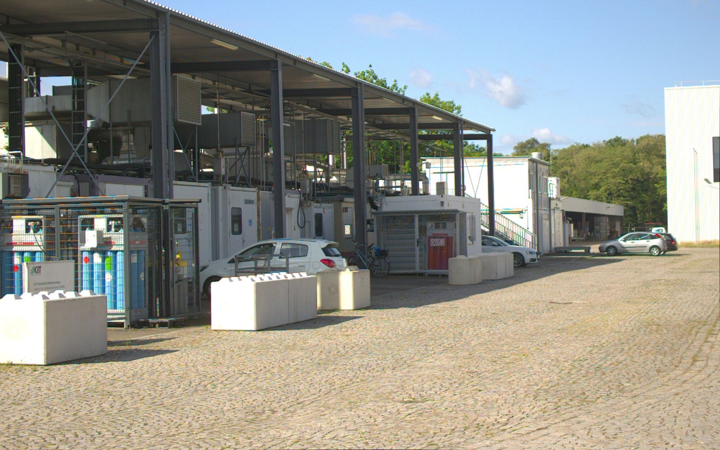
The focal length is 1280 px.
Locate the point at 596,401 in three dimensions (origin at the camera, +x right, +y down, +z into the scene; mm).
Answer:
(2276, 1711, 12240)

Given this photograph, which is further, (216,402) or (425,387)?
(425,387)

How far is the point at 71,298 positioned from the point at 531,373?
232 inches

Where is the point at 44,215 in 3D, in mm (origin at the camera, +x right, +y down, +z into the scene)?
(-5839, -103, 23995)

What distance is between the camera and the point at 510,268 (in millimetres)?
42268

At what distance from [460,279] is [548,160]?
3848 centimetres

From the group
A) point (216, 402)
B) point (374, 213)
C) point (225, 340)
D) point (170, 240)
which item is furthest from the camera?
point (374, 213)

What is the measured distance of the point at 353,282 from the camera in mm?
26835

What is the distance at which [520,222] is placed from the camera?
244 ft

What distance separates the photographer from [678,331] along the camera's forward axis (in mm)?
20733

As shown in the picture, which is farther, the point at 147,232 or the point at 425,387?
the point at 147,232

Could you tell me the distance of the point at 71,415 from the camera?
38.3 feet

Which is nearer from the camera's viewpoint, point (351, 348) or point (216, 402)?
point (216, 402)

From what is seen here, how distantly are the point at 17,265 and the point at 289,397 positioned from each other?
11.4 meters

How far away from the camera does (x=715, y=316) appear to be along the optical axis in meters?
24.4

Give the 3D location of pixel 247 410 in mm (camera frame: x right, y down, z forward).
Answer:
(-1043, 1790, 12170)

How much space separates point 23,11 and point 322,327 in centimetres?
1320

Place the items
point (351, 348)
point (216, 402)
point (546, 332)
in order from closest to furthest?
1. point (216, 402)
2. point (351, 348)
3. point (546, 332)

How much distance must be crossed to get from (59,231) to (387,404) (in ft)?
39.1

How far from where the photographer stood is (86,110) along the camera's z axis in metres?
34.7

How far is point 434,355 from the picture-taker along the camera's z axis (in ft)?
57.7

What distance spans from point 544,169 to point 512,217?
11.1 feet

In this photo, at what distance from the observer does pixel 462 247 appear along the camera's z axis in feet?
146
